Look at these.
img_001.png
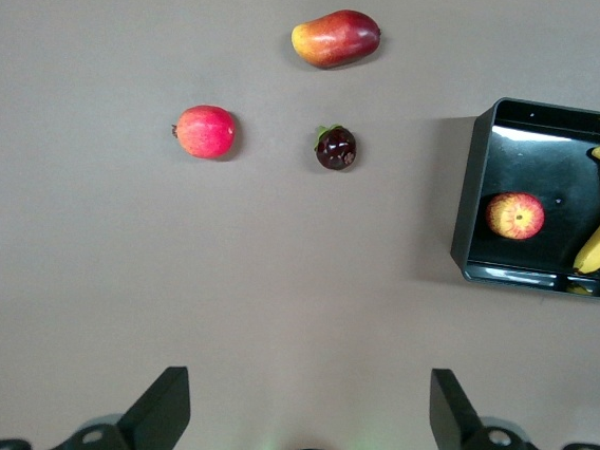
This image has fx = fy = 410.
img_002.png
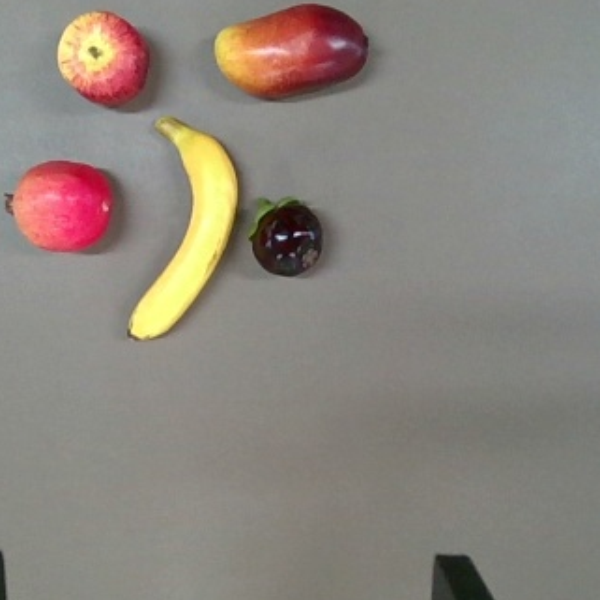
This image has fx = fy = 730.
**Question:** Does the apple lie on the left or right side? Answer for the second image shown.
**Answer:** Left

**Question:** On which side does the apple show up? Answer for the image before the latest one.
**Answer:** Right

